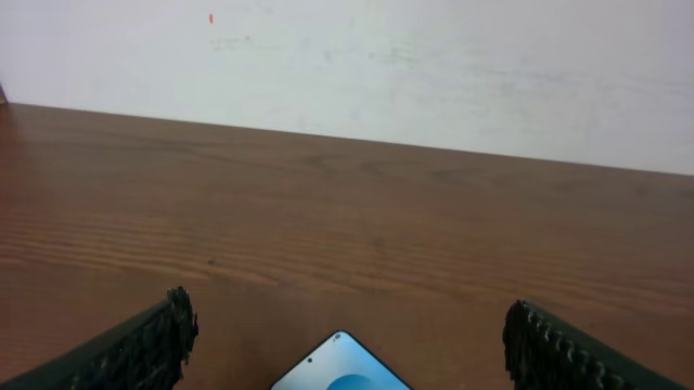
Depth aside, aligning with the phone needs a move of 0.5 cm to the left and 14.5 cm down.
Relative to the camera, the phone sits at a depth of 24.6 cm.
